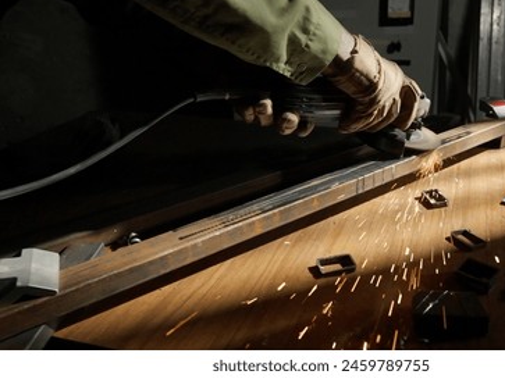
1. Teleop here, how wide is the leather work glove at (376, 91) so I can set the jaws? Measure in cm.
13.2 centimeters
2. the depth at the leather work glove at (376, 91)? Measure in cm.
119.9 centimeters
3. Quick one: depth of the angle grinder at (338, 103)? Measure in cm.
123.7 centimeters
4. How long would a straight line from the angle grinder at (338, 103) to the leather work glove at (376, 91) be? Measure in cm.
6.8 centimeters
